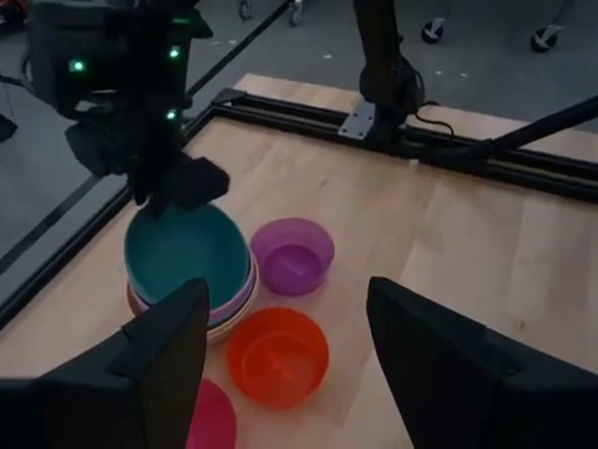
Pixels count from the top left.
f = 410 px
the pink bowl at (214, 423) range from camera (m): 0.449
axial distance tip to the teal bowl at (186, 245) (m): 0.366
alignment offset from the tool axis to the pink bowl at (214, 423) (m; count left and up as positive): (+0.056, -0.303)
